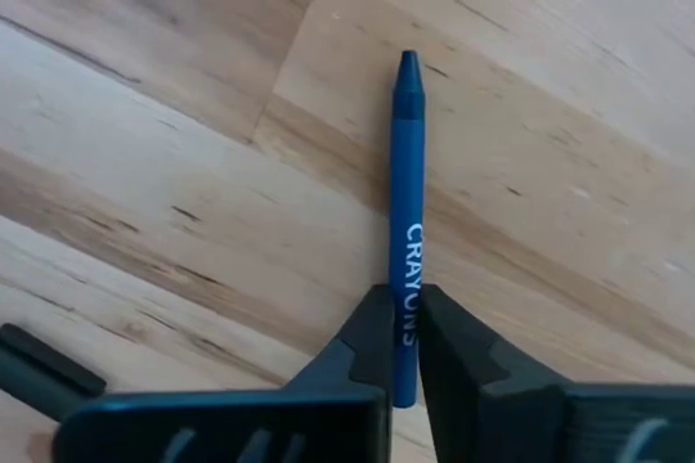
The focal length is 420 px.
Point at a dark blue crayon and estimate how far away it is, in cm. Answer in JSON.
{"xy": [407, 98], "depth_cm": 8.5}
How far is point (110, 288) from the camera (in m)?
0.101
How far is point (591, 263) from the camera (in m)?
0.099
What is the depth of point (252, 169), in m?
0.094
